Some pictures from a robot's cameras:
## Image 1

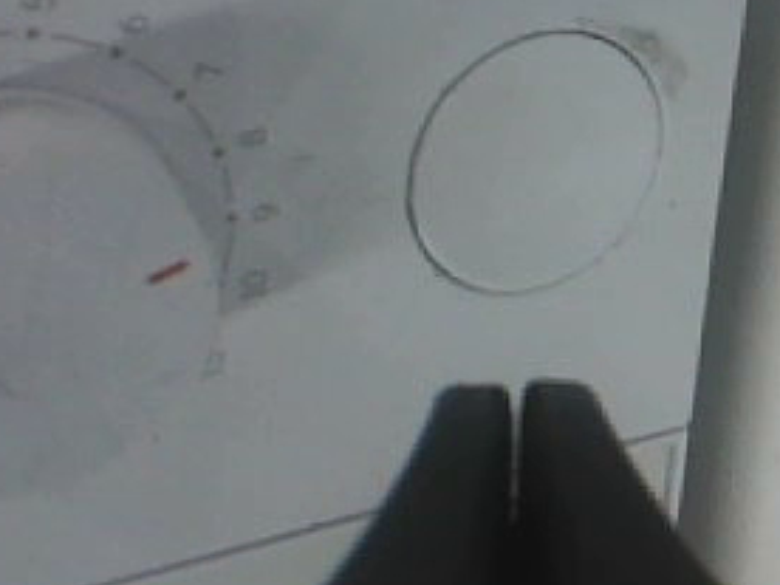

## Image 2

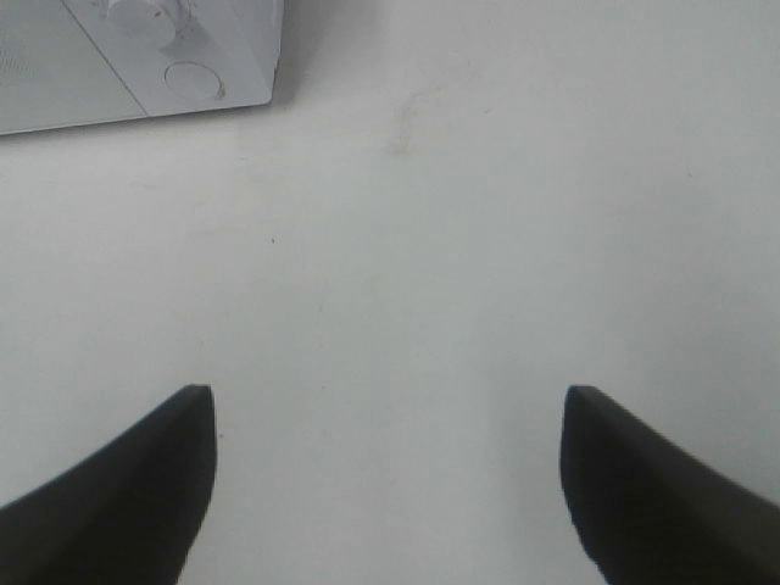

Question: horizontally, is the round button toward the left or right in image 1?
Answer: right

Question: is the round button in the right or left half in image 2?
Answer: left

